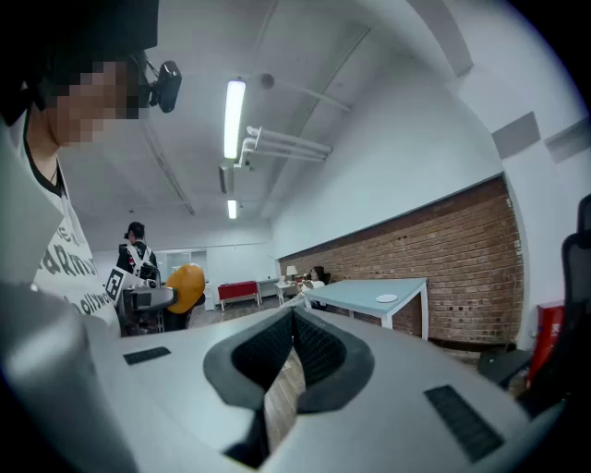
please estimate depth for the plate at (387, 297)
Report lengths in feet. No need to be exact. ~3 ft
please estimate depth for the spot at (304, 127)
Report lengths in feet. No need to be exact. ~6 ft
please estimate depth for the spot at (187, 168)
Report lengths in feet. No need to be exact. ~8 ft
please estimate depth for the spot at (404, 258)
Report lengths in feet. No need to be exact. ~4 ft
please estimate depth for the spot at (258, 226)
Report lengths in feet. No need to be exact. ~17 ft
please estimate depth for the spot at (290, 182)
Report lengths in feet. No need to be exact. ~11 ft
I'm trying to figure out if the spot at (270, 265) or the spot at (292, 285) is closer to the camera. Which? the spot at (292, 285)
